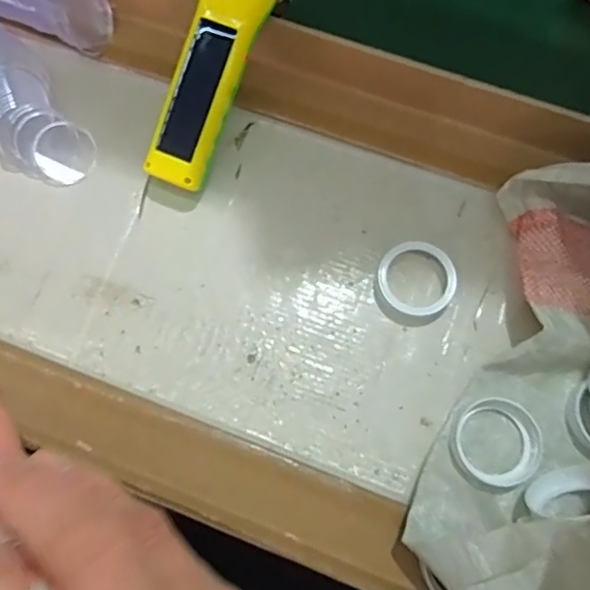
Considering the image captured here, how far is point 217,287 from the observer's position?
1.344 feet

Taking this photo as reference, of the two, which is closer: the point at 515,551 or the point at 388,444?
the point at 515,551

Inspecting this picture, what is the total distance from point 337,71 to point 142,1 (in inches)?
6.37

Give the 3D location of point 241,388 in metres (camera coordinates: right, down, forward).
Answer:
(-0.037, 0.063, 0.391)

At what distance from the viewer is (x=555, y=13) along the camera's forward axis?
1.691 feet

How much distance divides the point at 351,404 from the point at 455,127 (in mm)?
215

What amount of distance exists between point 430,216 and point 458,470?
7.01 inches

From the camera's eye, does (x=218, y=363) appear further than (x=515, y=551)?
Yes

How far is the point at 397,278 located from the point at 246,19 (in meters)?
0.205

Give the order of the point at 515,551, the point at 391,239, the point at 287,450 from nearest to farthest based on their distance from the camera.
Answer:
the point at 515,551 → the point at 287,450 → the point at 391,239

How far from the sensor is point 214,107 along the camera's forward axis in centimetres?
39.3

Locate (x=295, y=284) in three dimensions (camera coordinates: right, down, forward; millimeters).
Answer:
(0, -8, 412)

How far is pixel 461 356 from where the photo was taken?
0.405m

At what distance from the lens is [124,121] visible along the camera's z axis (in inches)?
17.25

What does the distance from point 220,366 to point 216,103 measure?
0.593ft

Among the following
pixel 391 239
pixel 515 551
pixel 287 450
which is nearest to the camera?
pixel 515 551

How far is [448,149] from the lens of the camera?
0.438 m

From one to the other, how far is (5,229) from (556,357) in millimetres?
396

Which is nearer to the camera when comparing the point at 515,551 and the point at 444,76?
the point at 515,551

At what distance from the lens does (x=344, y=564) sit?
0.361 metres

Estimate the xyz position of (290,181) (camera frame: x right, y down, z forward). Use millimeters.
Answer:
(-4, -85, 433)

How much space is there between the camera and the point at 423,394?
39.8 centimetres

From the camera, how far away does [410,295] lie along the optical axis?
0.407 metres
